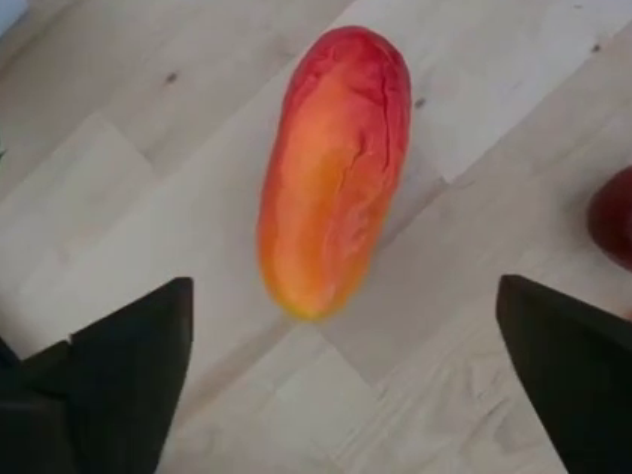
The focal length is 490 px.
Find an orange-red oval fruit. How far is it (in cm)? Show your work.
Position in the image: (331, 166)
Edges: (296, 317), (370, 30)
Apparent size = √((370 − 296)² + (317 − 30)²) = 296 px
Real size ≈ 11.3 cm
Depth = focal length × real size / apparent size = 490 × 11.3 / 296 = 18.7 cm
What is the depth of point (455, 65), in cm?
22.8
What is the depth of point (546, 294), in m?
0.094
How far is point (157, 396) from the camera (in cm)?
8.6
